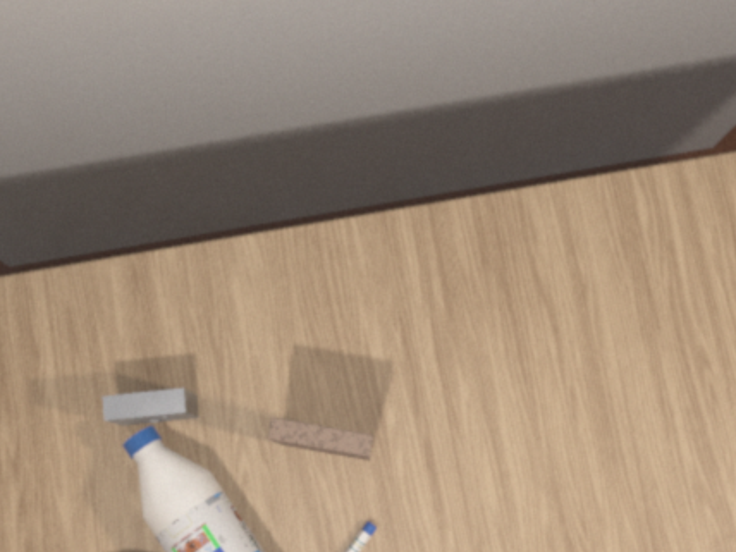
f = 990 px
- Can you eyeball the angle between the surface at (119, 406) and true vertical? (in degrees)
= 90
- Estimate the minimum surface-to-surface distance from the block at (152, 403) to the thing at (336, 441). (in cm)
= 7.5
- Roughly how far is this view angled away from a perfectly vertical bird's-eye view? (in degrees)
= 12
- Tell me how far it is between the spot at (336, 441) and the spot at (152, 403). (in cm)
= 16.6
